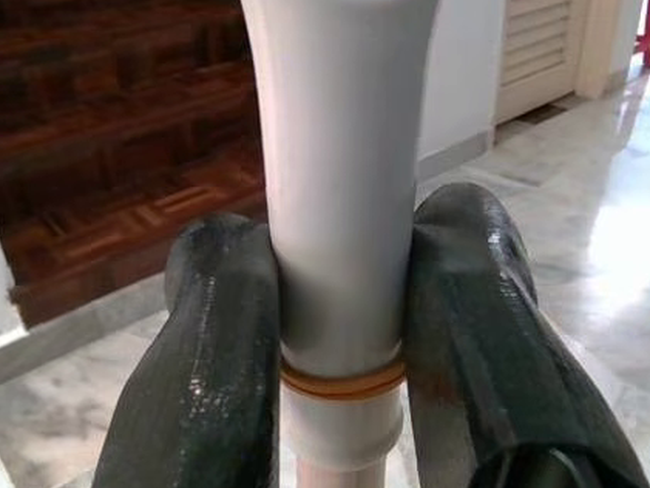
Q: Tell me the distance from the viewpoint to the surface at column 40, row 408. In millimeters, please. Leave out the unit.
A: 1125
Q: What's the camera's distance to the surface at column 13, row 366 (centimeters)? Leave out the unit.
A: 117.4
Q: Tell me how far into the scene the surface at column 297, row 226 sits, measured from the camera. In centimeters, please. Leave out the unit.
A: 8.1
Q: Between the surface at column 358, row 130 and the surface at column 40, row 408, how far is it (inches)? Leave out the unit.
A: 47.6
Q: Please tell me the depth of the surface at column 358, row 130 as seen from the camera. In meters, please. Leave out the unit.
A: 0.075
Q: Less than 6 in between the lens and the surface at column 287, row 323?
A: yep
